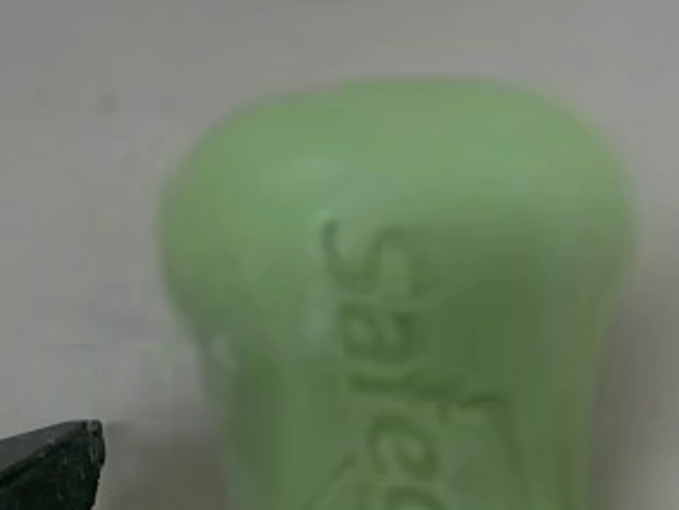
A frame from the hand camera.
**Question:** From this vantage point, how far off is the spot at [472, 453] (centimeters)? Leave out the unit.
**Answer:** 8.4

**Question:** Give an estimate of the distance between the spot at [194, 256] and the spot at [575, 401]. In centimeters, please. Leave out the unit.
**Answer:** 4.1

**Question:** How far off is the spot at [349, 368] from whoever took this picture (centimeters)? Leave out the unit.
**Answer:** 8.2

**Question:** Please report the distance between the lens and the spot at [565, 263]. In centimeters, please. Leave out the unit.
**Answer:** 9.0

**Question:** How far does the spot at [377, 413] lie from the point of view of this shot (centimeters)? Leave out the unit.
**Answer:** 8.0

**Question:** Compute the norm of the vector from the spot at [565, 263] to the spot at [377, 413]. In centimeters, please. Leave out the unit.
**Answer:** 2.5

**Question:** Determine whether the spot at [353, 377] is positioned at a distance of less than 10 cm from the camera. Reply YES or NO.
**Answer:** YES

